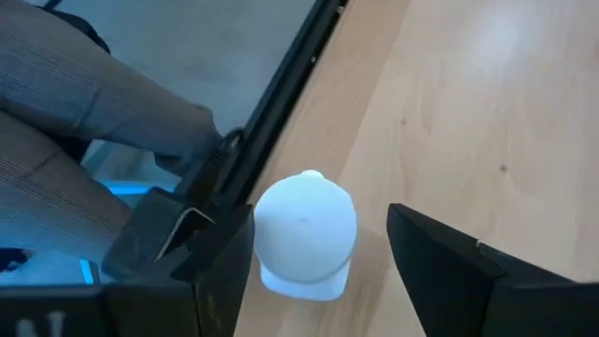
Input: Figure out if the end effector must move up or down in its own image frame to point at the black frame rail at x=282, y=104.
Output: It has to go up to point at the black frame rail at x=282, y=104.
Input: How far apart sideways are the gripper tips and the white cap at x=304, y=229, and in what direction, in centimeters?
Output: 0.8cm left to line up with the white cap at x=304, y=229.
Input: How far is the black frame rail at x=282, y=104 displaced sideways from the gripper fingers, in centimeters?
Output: Estimate: 2.3cm left.
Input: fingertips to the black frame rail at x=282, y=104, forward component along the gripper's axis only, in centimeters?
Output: The black frame rail at x=282, y=104: 13.9cm.
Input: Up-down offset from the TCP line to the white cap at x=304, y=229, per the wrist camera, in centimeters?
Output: Offset is 0.2cm down.
